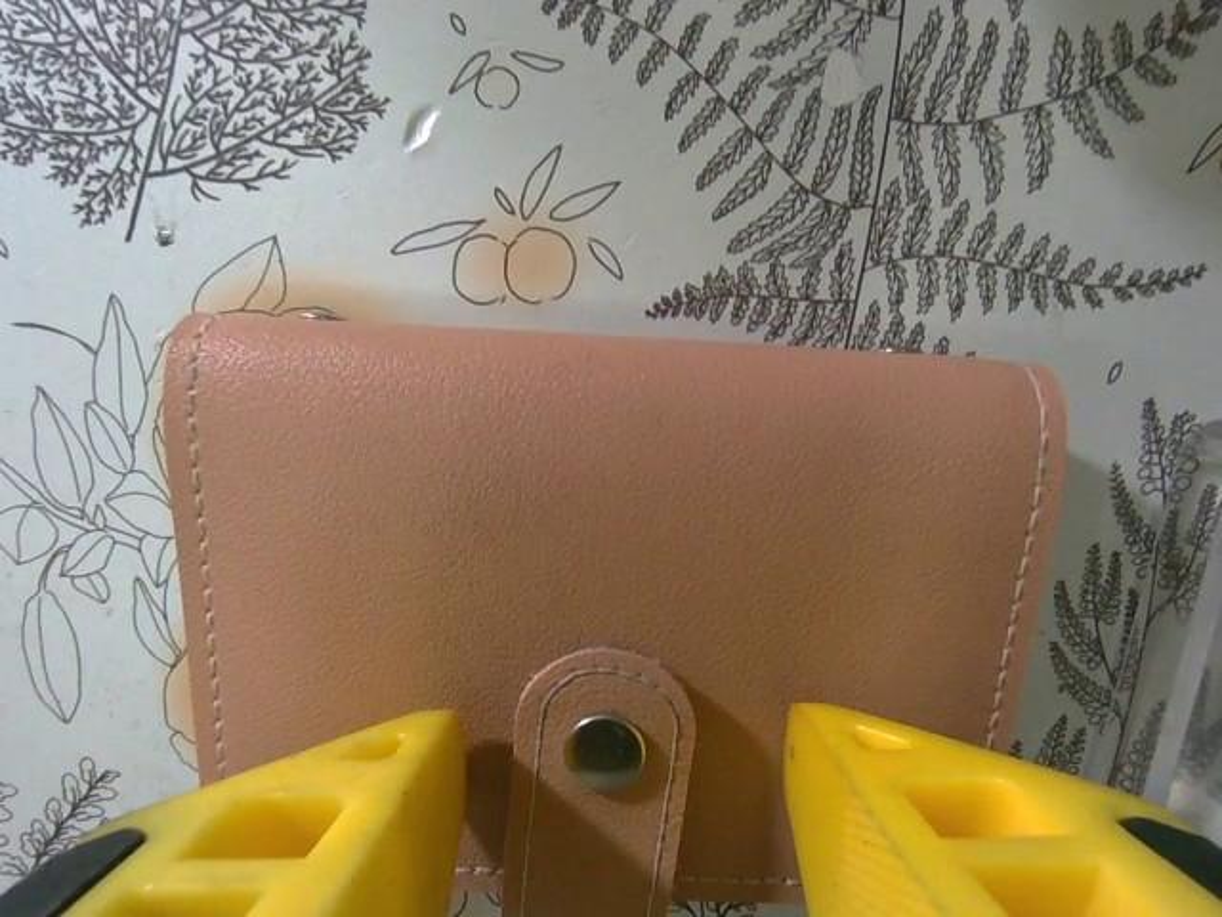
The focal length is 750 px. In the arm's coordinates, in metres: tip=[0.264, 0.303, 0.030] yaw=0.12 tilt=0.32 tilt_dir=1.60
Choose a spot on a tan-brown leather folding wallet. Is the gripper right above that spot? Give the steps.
Tan-brown leather folding wallet: pixel (531, 533)
Where the gripper would land: (626, 742)
Error right in the image ≈ -0.011 m
Error up in the image ≈ 0.027 m
Image right, in the arm's axes = (cos(yaw), sin(yaw)) = (cos(0.12), sin(0.12)) = (0.993, 0.120)
Image up, in the arm's axes = (-sin(yaw), cos(yaw)) = (-0.120, 0.993)
Move = error right · image right + error up · image up = -0.011 · (0.993, 0.120) + 0.027 · (-0.120, 0.993) = (-0.014, 0.025) m
Target = tip + move = (0.264, 0.303) + (-0.014, 0.025) = (0.250, 0.328) m
Distance to move = √((-0.014)² + 0.025²) = 0.029 m
Lined up (within 0.02 m)? 0.029 ≥ 0.02, so no
